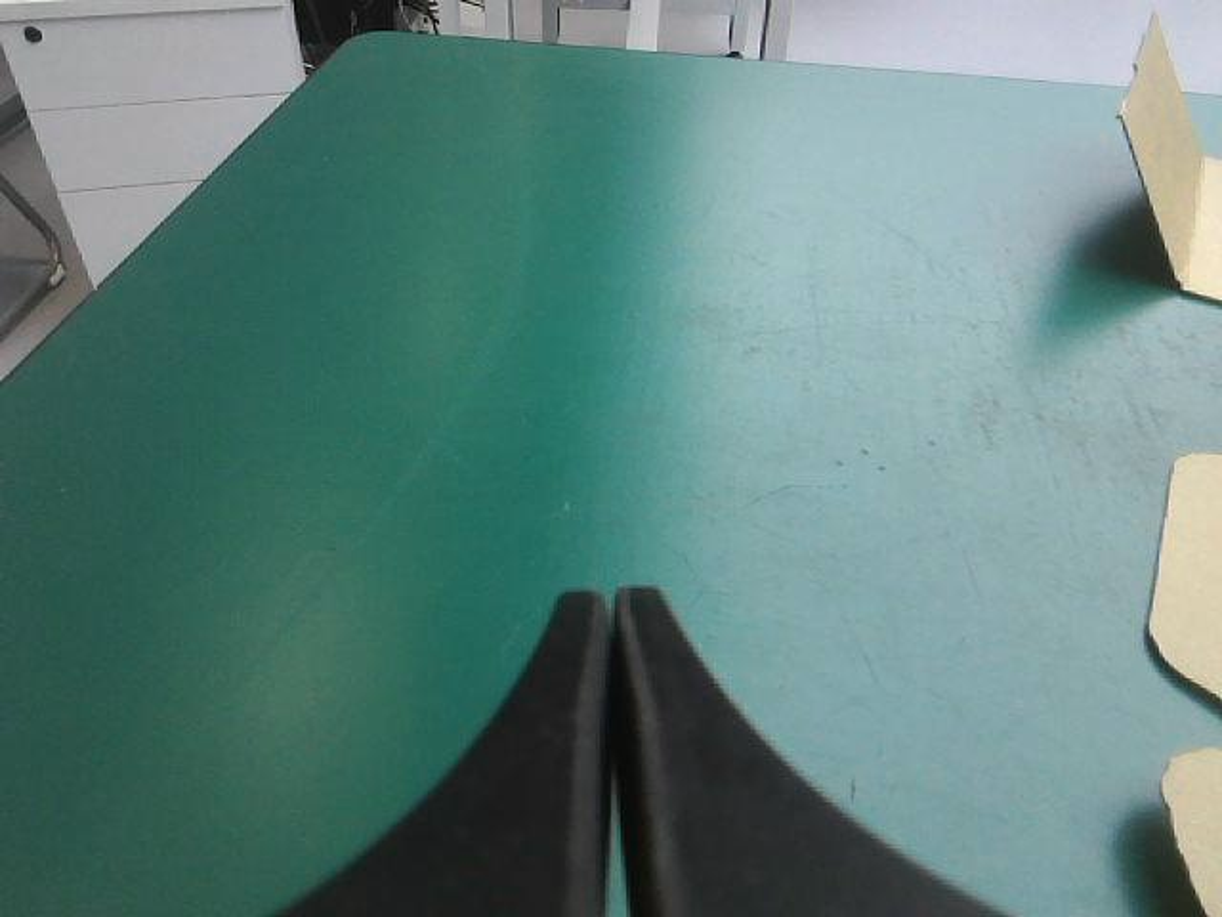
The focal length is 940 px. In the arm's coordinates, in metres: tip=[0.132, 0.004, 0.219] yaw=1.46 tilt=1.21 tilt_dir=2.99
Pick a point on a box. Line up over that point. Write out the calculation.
Box: pixel (1196, 572)
Where the gripper would land: below the picture
Gap right in the picture ≈ 0.219 m
Gap up in the picture ≈ 0.136 m
Picture right, in the arm's axes = (cos(yaw), sin(yaw)) = (cos(1.46), sin(1.46)) = (0.111, 0.994)
Picture up, in the arm's axes = (-sin(yaw), cos(yaw)) = (-0.994, 0.111)
Move = gap right × picture right + gap up × picture up = 0.219 × (0.111, 0.994) + 0.136 × (-0.994, 0.111) = (-0.111, 0.233) m
Goal = tip + move = (0.132, 0.004) + (-0.111, 0.233) = (0.021, 0.237) m
Length of the move = √((-0.111)² + 0.233²) = 0.258 m
Lined up to begin with (within 0.02 m)? 0.258 ≥ 0.02, so no
